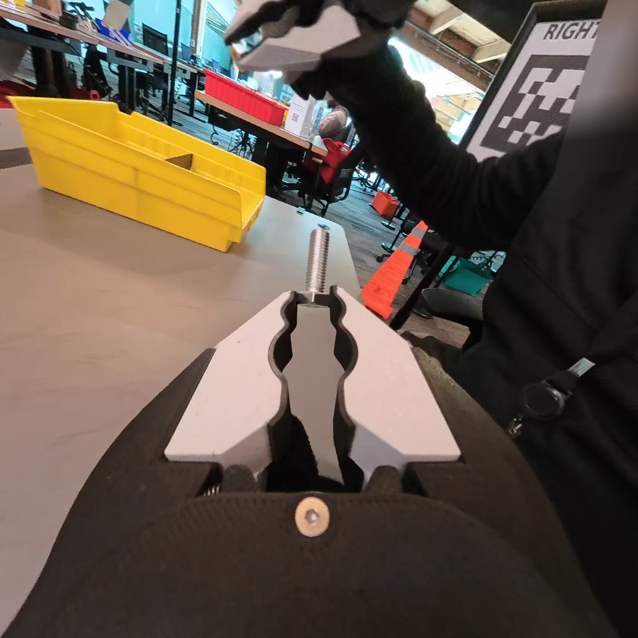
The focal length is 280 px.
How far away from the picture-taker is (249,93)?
1.514 m

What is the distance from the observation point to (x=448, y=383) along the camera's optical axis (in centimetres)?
8.1

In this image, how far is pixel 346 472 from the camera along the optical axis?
24.0 cm

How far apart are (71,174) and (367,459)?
0.523 meters

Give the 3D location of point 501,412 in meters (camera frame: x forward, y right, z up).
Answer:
(0.286, 0.183, -0.094)

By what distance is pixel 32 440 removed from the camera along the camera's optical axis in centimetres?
17.5

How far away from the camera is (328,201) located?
8.274 ft

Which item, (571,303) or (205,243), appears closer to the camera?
(571,303)

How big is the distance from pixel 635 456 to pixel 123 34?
4396 millimetres

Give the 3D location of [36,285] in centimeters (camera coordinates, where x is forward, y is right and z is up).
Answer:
(26.5, -27.2, 3.2)

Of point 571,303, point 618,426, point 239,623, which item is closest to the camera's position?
point 239,623

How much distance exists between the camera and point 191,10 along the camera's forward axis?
4.954 m

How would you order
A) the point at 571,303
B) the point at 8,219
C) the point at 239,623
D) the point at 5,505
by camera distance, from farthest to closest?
the point at 8,219 > the point at 571,303 > the point at 5,505 > the point at 239,623

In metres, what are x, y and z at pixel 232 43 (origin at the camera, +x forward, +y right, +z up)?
(0.221, -0.069, 0.215)

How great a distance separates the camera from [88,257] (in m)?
0.322

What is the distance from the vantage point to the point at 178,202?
1.307 feet

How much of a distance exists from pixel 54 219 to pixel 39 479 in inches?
13.29

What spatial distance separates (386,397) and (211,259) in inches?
15.83

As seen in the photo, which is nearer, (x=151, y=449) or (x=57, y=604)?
(x=57, y=604)

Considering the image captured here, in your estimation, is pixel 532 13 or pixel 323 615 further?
pixel 532 13

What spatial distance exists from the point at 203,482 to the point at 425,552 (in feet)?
0.140

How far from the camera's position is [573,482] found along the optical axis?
225mm

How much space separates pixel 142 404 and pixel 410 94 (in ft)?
1.393
